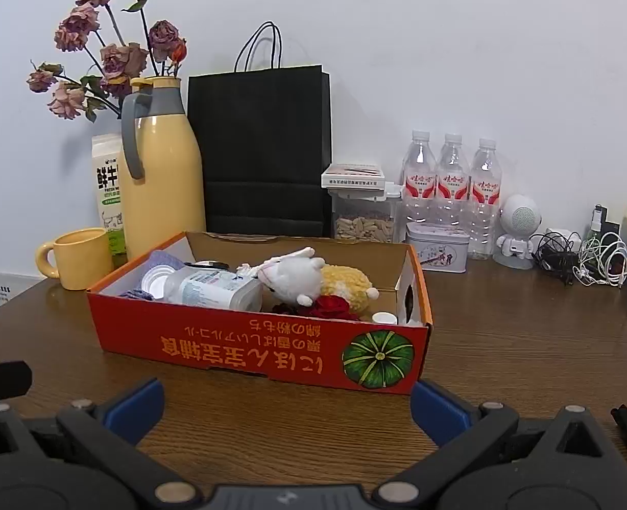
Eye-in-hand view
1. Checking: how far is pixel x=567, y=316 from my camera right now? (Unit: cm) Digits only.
45.3
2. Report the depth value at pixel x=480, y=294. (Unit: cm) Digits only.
51.8
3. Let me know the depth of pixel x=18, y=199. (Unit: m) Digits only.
0.875
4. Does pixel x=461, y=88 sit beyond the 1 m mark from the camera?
Nope.
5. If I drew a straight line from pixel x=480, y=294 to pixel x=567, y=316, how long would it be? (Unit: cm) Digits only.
14.1
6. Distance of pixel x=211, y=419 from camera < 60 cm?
Yep.
